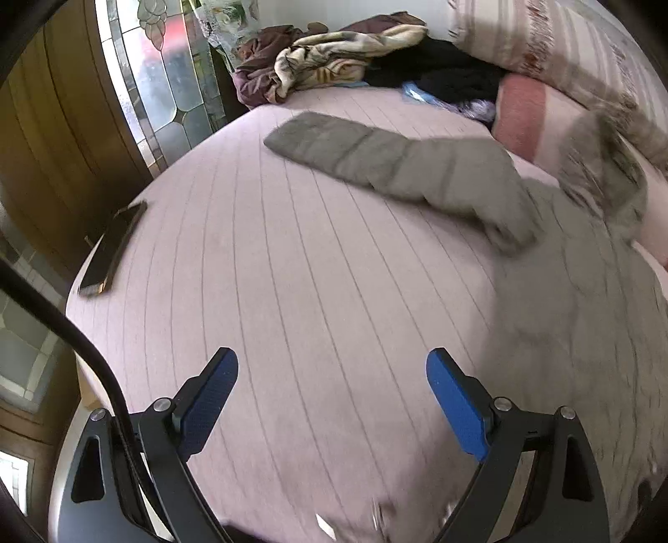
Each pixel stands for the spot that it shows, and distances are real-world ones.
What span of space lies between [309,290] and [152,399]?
6.60 inches

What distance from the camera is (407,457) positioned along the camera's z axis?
0.453 feet

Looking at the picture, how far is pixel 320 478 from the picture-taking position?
13.3 centimetres

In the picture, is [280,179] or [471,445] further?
[280,179]

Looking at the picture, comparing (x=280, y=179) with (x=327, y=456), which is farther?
(x=280, y=179)

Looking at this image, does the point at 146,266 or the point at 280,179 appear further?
the point at 280,179

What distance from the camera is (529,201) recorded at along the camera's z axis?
0.685 ft

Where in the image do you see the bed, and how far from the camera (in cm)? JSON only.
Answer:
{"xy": [292, 292], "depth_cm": 21.3}

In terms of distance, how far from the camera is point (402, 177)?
26.3 cm

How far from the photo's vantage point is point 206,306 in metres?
0.205

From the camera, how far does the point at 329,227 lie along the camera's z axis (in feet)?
0.840

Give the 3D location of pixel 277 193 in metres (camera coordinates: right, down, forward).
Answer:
(-0.067, -0.104, 0.292)

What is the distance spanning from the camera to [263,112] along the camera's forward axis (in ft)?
1.521

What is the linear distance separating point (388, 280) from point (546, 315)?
14.7 centimetres

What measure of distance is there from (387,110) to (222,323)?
0.498m

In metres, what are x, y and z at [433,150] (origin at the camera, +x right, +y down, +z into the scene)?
(0.126, -0.163, 0.277)

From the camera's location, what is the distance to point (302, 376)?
173mm

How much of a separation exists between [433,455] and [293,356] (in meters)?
0.125
